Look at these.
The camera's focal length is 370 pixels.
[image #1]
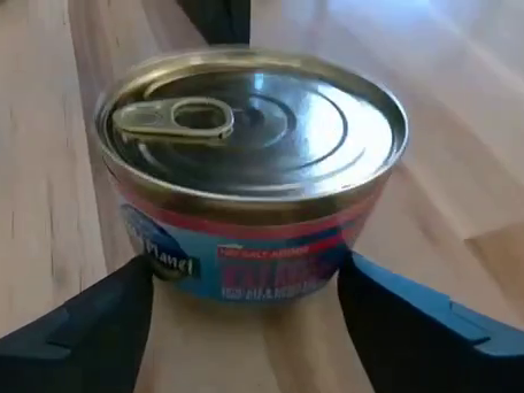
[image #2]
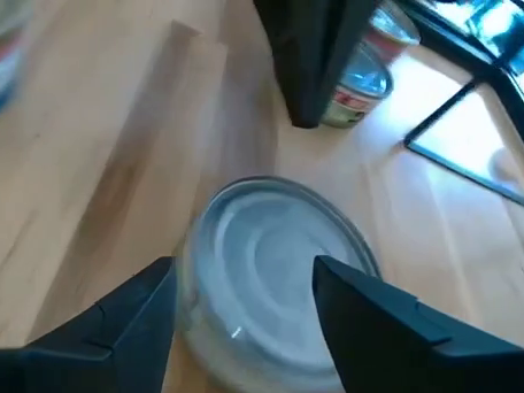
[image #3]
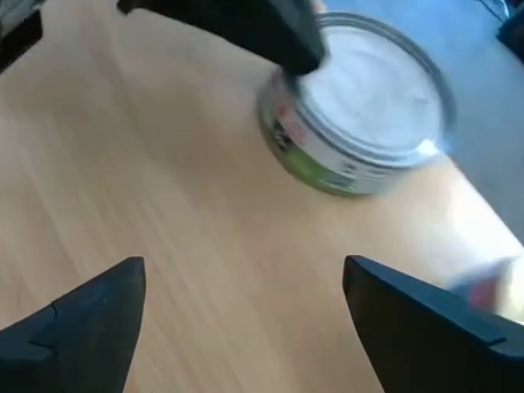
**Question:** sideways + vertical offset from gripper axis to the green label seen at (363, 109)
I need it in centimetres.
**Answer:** Right: 5.5 cm, then up: 3.9 cm

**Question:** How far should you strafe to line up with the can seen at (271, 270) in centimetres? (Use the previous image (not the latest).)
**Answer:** Right: 1.0 cm

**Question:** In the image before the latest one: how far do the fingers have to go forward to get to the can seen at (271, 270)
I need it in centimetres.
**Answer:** 2.6 cm

